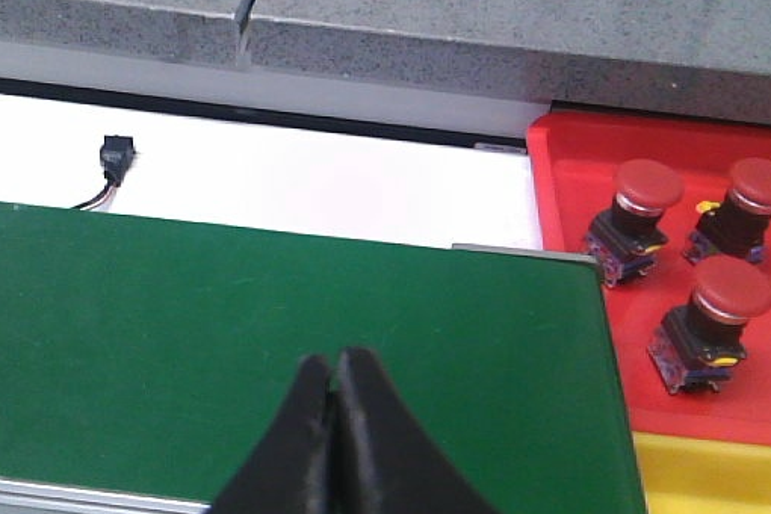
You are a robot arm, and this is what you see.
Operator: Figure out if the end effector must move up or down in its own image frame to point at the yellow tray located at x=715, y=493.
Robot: down
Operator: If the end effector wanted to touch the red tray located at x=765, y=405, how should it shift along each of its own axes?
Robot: 232mm to the right, 173mm down, 249mm forward
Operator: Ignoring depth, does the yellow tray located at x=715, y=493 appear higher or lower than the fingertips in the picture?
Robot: lower
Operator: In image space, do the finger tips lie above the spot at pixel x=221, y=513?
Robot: yes
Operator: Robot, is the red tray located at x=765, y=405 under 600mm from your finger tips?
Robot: yes
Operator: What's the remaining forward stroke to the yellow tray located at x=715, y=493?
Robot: 199mm
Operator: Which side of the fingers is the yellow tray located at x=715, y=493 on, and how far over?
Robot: 185mm to the right
